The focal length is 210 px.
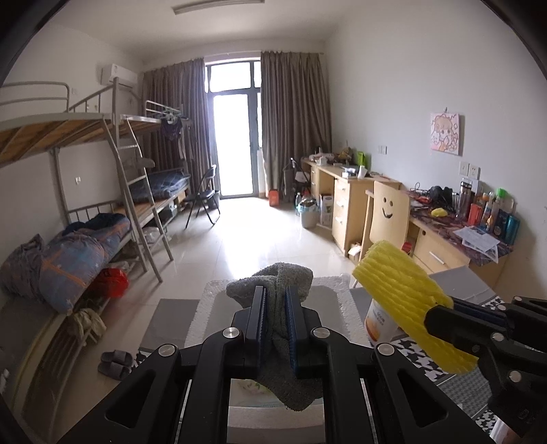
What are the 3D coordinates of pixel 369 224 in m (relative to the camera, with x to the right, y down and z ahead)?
(0.653, -0.095, 1.345)

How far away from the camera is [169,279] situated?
5.447 ft

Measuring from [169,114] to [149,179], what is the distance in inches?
45.30

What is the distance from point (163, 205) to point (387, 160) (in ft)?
8.449

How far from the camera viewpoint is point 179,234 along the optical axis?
2463 mm

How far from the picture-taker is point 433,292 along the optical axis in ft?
0.300

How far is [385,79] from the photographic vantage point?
1.430m

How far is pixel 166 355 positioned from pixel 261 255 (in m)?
1.973

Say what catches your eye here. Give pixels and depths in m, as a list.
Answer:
- white foam tray (345, 301): 0.215 m
- grey cloth (274, 294): 0.118 m

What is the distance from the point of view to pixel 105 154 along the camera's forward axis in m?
2.035

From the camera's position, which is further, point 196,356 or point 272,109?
point 272,109

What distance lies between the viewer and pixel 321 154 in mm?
2726

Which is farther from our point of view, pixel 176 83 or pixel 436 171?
pixel 176 83

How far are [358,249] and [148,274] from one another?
1.893 meters

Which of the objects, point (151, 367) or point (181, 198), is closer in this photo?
point (151, 367)

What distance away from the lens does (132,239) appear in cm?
155.3

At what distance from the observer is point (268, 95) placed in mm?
2892

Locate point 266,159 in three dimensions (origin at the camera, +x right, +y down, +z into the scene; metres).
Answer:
(-0.137, -1.302, 3.332)
